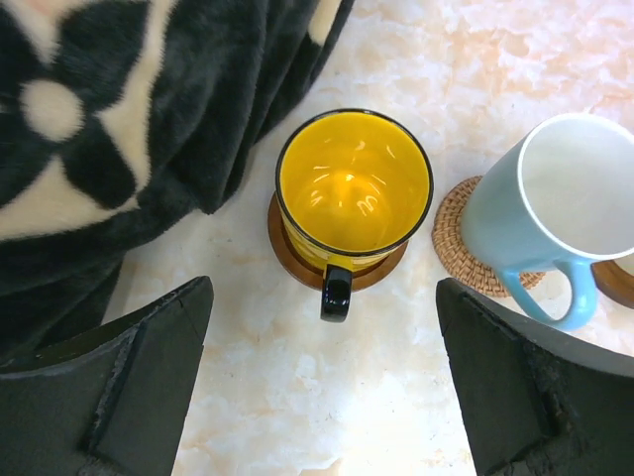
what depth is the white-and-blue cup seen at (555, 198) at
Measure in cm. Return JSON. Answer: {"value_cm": 26.4}
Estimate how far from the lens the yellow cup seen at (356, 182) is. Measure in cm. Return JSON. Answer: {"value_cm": 29.4}
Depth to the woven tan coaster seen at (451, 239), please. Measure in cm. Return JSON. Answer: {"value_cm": 30.1}
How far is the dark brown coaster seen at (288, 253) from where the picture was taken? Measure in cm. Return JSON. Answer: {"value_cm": 28.6}
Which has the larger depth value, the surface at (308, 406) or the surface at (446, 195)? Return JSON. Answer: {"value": "surface at (446, 195)"}
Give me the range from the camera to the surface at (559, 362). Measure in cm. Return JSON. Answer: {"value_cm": 7.3}
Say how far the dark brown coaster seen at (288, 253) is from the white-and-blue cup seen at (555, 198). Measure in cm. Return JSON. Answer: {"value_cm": 19.0}
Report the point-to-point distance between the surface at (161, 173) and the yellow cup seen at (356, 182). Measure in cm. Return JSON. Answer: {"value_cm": 13.8}
